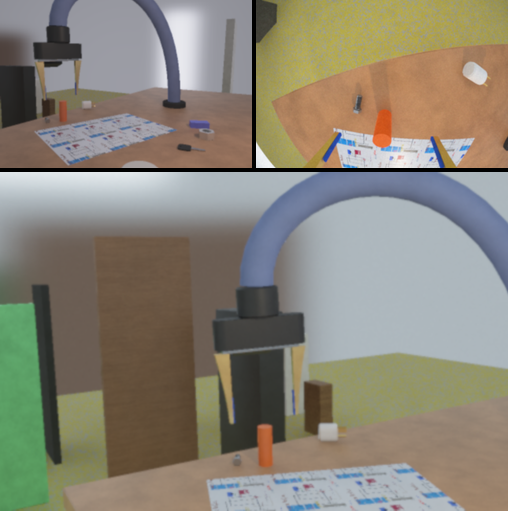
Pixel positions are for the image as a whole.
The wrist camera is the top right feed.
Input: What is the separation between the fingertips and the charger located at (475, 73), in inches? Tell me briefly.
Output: 6 inches from the fingertips.
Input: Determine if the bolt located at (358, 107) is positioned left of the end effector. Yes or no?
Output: yes
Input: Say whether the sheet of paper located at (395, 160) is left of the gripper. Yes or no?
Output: no
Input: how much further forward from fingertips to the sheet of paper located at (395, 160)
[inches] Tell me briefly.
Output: Roughly 3 inches ahead of the tips.
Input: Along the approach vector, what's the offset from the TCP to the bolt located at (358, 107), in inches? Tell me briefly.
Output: About 2 inches along the axis.
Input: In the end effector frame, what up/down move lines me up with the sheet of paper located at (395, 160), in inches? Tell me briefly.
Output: Approximately 5 inches down.
